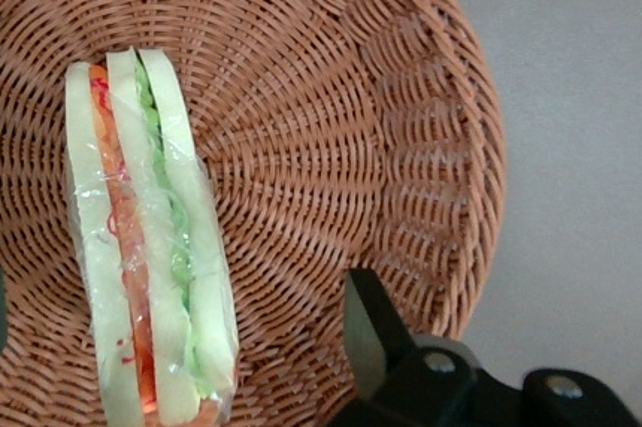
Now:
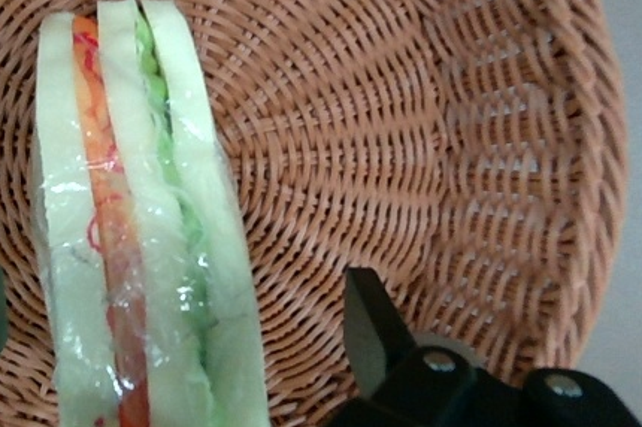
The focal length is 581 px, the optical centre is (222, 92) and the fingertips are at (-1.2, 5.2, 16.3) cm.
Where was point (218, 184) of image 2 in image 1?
[197, 186]
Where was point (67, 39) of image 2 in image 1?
[86, 84]
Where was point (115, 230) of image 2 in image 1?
[125, 221]
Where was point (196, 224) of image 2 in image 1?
[180, 214]
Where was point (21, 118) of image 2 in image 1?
[55, 140]
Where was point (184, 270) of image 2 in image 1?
[172, 245]
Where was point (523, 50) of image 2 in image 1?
[427, 72]
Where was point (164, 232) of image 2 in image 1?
[158, 220]
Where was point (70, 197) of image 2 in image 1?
[94, 200]
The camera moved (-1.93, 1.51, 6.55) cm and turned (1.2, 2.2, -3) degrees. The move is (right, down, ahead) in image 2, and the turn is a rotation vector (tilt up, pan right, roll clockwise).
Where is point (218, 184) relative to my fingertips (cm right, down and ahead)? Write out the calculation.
In image 1: (197, 186)
Lens distortion: small
With the camera's turn undone = (197, 186) rotated by (-1.2, -2.2, 3) degrees = (169, 197)
Parallax in x = 169 - 218 = -49 px
Pixels from centre = 169 - 222 = -53 px
Depth = (focal length * move right - pixels from centre * move ahead) / parallax = (581 * (-1.93) - (-53) * 6.55) / (-49) = (-1121.33 - (-347.15)) / (-49) = -774.18 / (-49) = 15.8 cm
Right of the camera = (x - centre x) * depth / focal length = (218 - 222) * 15.8 / 581 = -0.1 cm
Down from the camera = (y - centre y) * depth / focal length = (184 - 92) * 15.8 / 581 = 2.5 cm
From the fingertips = (right, down, depth) - fingertips = (-0.1, 2.5, 15.8) - (-1.2, 5.2, 16.3) = (1.1, -2.7, -0.5) cm
Between the fingers? no
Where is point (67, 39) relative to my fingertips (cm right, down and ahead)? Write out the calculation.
In image 1: (86, 84)
Lens distortion: small
With the camera's turn undone = (86, 84) rotated by (-1.2, -2.2, 3) degrees = (63, 88)
Parallax in y = 88 - 39 = 49 px
Pixels from centre = 88 - 92 = -4 px
Depth = (focal length * move down - pixels from centre * move ahead) / parallax = (581 * 1.51 - (-4) * 6.55) / 49 = (877.31 - (-26.2)) / 49 = 903.51 / 49 = 18.4 cm
Right of the camera = (x - centre x) * depth / focal length = (67 - 222) * 18.4 / 581 = -4.9 cm
Down from the camera = (y - centre y) * depth / focal length = (39 - 92) * 18.4 / 581 = -1.7 cm
From the fingertips = (right, down, depth) - fingertips = (-4.9, -1.7, 18.4) - (-1.2, 5.2, 16.3) = (-3.7, -6.9, 2.1) cm
Between the fingers? no
